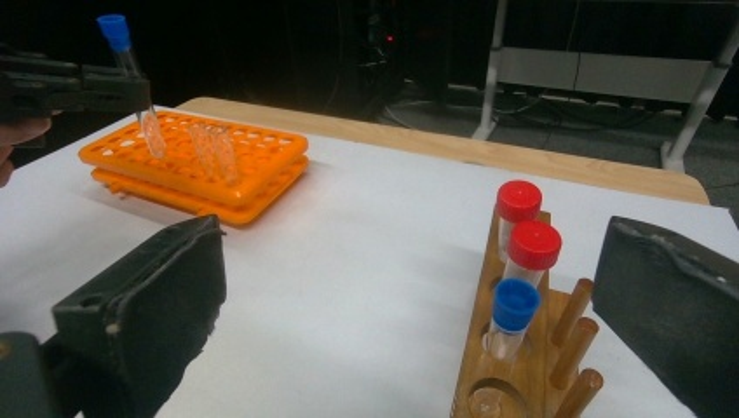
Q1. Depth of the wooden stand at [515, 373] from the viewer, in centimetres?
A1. Somewhere near 16.0 cm.

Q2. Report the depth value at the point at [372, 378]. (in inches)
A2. Roughly 9.8 in from the viewpoint.

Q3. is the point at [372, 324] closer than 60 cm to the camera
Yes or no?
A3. yes

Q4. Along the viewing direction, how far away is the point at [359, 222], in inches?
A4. Depth: 14.9 in.

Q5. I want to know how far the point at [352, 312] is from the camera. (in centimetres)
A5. I'd estimate 29.3 cm.

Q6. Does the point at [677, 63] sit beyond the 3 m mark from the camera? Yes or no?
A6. no

